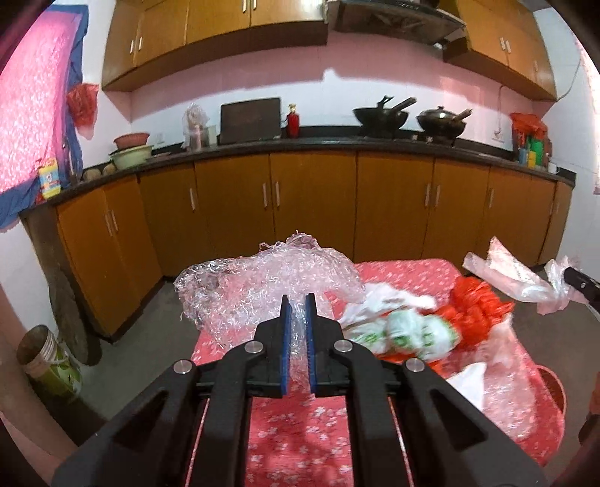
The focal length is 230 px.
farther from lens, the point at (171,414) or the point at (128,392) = the point at (128,392)
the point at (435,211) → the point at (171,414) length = 122 cm
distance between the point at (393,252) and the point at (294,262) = 108 cm
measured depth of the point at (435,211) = 101 cm
